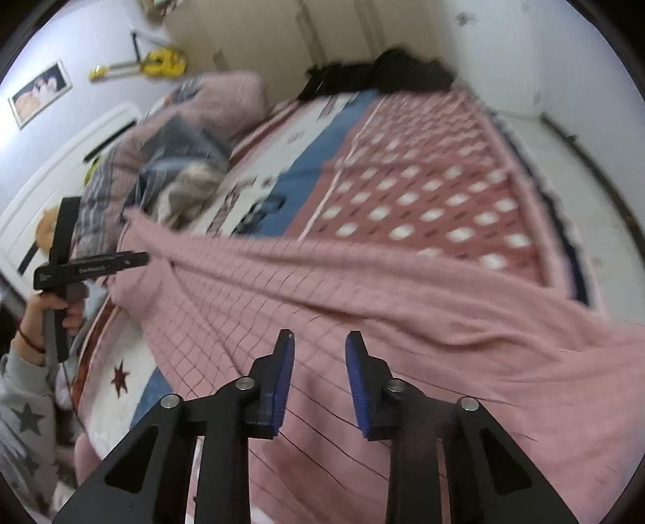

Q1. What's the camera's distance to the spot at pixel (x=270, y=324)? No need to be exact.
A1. 194mm

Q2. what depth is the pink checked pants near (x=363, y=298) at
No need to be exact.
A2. 181mm

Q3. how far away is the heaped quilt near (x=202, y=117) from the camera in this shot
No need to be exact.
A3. 657mm

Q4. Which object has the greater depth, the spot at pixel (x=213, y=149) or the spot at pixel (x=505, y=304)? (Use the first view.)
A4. The spot at pixel (x=213, y=149)

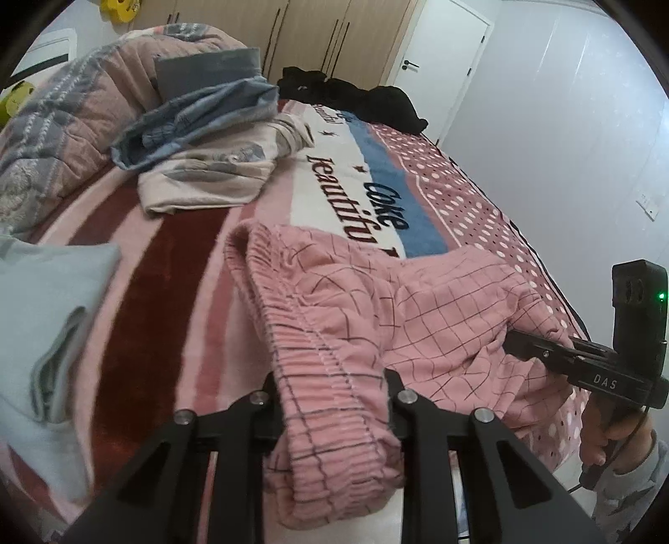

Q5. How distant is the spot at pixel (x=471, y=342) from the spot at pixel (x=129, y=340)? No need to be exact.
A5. 261mm

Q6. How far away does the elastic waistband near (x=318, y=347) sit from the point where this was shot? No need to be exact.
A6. 81mm

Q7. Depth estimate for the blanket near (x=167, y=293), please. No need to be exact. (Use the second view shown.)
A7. 184mm

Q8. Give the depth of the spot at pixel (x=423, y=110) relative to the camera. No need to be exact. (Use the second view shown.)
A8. 2161mm

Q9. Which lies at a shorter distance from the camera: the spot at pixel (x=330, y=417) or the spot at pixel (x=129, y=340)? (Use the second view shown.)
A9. The spot at pixel (x=330, y=417)

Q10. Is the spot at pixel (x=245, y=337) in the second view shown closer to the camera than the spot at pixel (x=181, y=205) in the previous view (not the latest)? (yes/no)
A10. Yes

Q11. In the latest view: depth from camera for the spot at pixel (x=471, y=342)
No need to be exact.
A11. 166mm

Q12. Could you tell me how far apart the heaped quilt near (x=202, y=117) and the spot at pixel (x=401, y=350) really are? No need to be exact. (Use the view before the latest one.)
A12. 894mm

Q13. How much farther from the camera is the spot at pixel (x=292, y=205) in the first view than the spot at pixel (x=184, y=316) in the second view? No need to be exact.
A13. 160mm

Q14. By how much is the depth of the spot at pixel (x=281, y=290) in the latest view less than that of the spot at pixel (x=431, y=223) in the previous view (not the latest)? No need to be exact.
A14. 132mm

